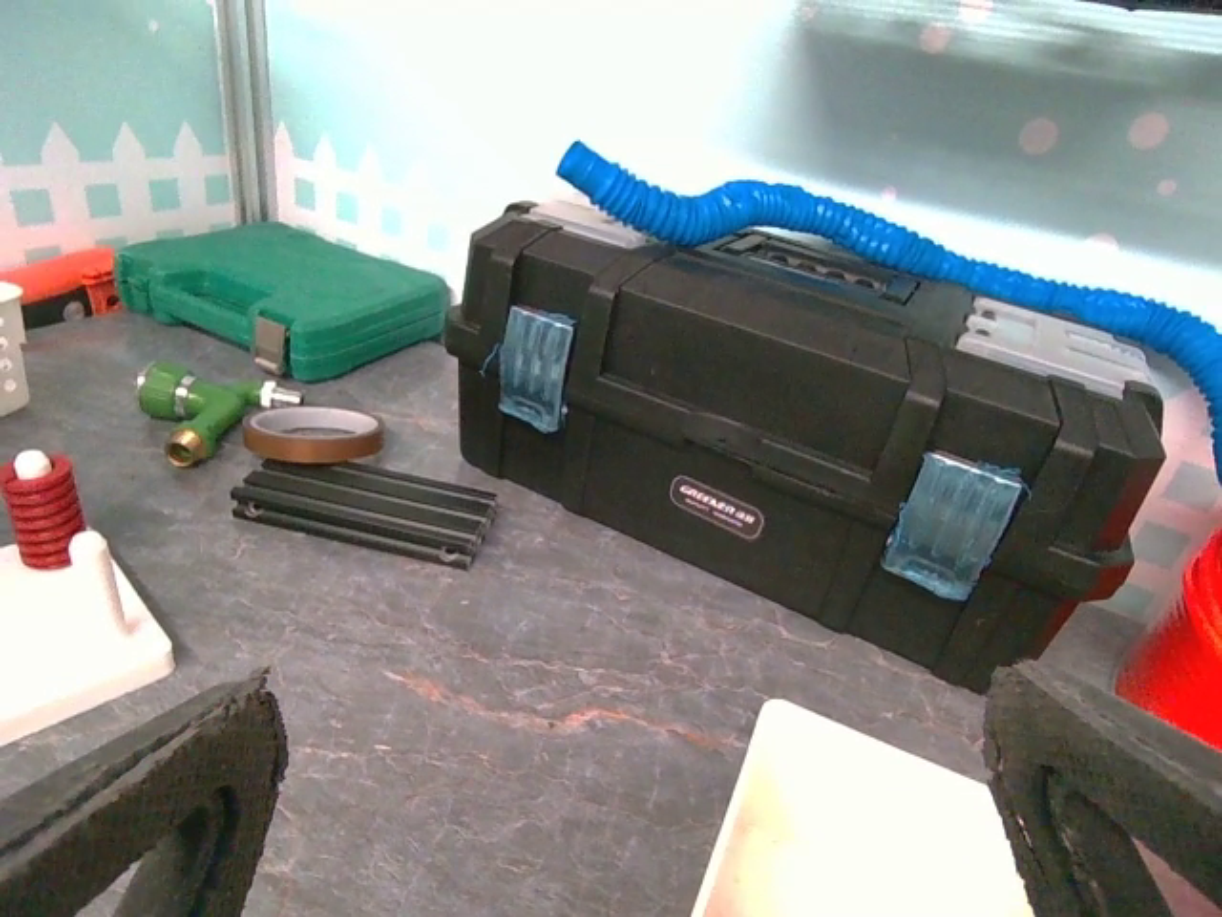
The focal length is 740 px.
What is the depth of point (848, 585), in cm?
42.1
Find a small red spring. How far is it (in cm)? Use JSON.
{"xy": [44, 505], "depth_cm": 35.8}
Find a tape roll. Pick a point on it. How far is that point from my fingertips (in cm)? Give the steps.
Where the fingertips would meet: at (612, 711), depth ≈ 9.6 cm
Tape roll: at (294, 440), depth ≈ 47.2 cm
Forward = object depth - fingertip depth = 47.2 - 9.6 = 37.6 cm
Right of the fingertips ≈ -20.0 cm
Down from the fingertips ≈ -4.3 cm
Straight-line distance = √(forward² + right² + down²) = √(37.6² + (-20.0)² + (-4.3)²) = 42.8 cm
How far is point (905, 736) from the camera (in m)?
0.385
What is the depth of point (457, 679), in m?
0.374
